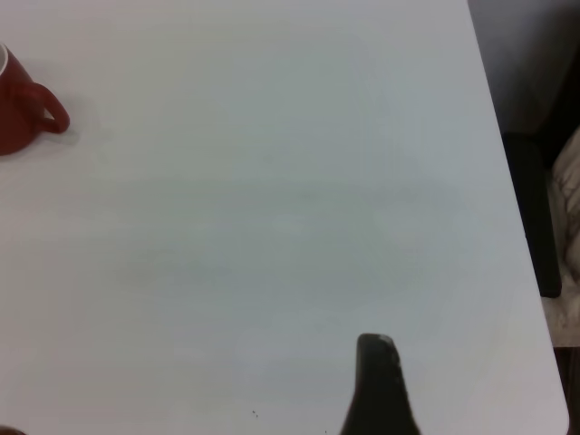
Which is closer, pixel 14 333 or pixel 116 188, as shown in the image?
pixel 14 333

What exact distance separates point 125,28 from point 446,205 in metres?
0.422

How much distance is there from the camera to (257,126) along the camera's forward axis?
1.931ft

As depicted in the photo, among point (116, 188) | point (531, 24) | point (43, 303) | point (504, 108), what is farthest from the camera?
point (504, 108)

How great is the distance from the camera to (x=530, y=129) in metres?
1.219

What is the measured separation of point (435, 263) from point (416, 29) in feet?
0.992

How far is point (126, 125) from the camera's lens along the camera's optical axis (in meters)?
0.589

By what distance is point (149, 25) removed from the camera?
65.9cm

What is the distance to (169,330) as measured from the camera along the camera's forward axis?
48.2 centimetres

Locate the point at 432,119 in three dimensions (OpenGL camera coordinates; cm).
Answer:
(15.8, 11.0, -59.3)

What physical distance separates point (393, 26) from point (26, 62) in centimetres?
42.5

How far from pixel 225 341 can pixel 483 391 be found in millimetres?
219

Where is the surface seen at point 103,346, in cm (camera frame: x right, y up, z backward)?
(-15.5, -10.7, -47.6)

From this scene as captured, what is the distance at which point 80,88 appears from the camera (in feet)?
2.010

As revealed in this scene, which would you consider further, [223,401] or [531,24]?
[531,24]

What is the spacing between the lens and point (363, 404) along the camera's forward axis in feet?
0.319

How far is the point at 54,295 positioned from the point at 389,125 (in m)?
0.371

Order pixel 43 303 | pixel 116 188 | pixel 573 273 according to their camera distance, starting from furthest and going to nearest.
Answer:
1. pixel 573 273
2. pixel 116 188
3. pixel 43 303

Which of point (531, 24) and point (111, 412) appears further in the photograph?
point (531, 24)

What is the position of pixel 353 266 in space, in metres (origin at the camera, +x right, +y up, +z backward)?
(0.064, -0.042, -0.511)

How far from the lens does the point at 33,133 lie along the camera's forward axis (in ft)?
1.865

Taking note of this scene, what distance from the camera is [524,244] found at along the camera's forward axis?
20.65 inches

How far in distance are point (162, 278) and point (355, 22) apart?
1.261 ft
